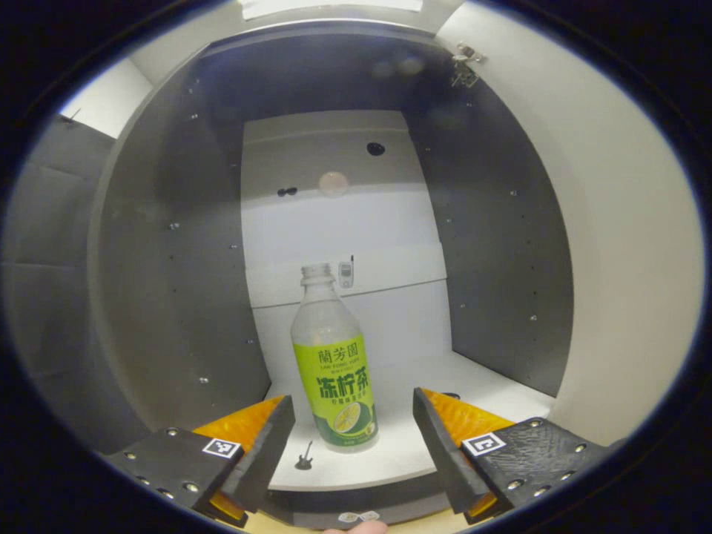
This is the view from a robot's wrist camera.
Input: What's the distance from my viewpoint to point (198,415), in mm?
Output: Somewhere near 147 mm.
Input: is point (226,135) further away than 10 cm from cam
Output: Yes.
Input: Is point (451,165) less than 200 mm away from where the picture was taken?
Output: No.
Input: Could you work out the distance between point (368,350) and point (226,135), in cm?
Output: That's roughly 55.6 cm.
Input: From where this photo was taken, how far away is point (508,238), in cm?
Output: Depth: 27.5 cm.
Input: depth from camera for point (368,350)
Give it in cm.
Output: About 44.2 cm.
